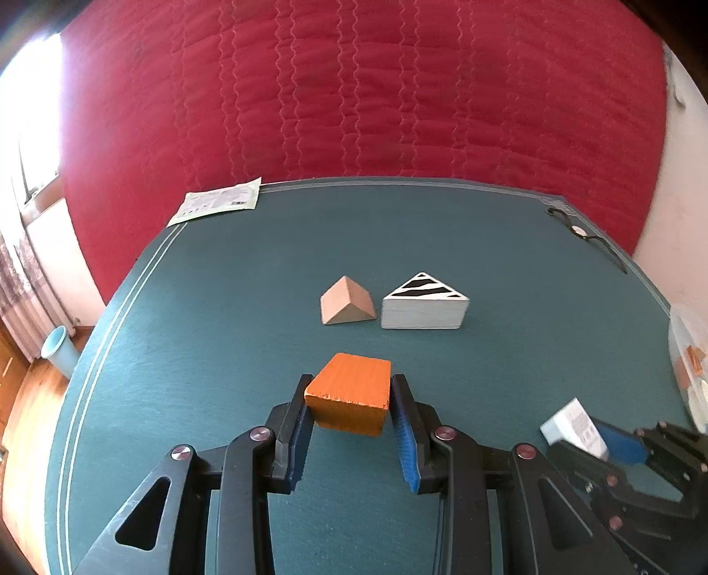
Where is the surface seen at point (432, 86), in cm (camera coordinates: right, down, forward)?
(12.8, -37.8, 33.0)

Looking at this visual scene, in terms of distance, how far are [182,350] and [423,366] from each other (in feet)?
0.58

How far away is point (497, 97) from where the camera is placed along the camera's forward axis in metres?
0.33

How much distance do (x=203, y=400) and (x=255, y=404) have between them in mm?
38

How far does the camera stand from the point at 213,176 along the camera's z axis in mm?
405

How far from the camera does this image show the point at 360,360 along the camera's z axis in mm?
129

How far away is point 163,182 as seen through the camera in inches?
15.34

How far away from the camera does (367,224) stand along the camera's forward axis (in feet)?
1.00

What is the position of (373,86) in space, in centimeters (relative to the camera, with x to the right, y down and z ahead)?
(2.8, -36.4, 33.3)

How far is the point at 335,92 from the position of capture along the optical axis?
0.34m

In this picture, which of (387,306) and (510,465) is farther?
(387,306)

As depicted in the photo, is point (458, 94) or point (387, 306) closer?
point (387, 306)

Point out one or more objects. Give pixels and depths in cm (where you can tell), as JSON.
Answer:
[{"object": "small white disc", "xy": [580, 232], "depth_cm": 31.9}, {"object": "green table", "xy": [199, 335], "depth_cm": 18.8}, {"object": "paper leaflet", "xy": [217, 204], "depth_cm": 35.2}, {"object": "clear container", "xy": [688, 367]}, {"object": "zebra-striped triangular block", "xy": [422, 303], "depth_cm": 17.4}, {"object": "plain wooden wedge", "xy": [348, 301], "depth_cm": 18.5}]

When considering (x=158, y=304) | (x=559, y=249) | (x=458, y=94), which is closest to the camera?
(x=158, y=304)

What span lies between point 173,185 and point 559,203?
778mm

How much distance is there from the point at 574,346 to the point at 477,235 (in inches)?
6.79

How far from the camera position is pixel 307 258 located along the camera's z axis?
10.08 inches

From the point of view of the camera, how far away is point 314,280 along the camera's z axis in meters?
0.23
